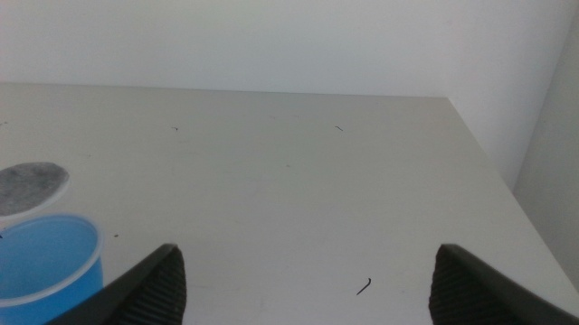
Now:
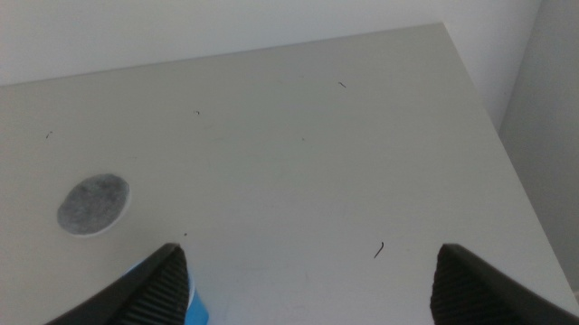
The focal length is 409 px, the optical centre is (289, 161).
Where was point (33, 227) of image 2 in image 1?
out of view
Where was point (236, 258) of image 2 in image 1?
hidden
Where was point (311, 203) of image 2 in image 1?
[285, 225]
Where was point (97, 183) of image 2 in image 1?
[33, 170]
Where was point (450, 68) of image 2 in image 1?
[455, 131]
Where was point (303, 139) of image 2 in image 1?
[288, 166]
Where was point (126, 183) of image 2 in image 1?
[66, 174]
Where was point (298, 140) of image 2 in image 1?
[282, 166]
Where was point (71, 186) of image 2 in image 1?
[2, 168]
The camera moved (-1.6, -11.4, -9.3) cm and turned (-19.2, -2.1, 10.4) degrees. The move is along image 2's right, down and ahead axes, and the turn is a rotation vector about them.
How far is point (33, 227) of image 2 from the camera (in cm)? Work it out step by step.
Same point in image 1: out of view, so can't triangulate
Depth ≈ 48.7 cm
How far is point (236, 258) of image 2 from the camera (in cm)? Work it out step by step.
Same point in image 1: hidden, so can't triangulate
Depth ≈ 43.1 cm
